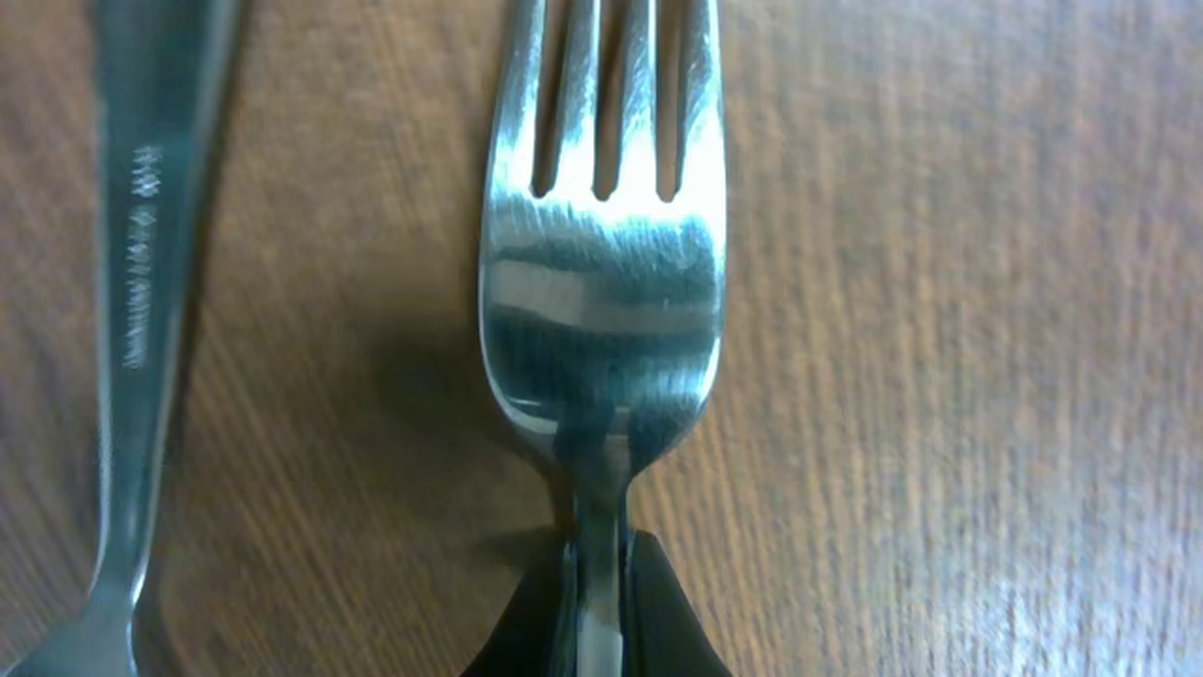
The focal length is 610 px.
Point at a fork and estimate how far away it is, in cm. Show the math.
Pixel: (604, 269)
Edge pixels: (482, 338), (720, 338)
Span in pixels = 720 − 482 = 238 px
True span ≈ 3.1 cm
Depth = focal length × true span / span in pixels = 610 × 3.1 / 238 = 7.9 cm
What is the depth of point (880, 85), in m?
0.072
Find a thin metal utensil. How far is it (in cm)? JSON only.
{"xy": [164, 38], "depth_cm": 7.6}
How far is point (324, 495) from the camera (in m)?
0.098
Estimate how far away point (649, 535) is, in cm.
8.8
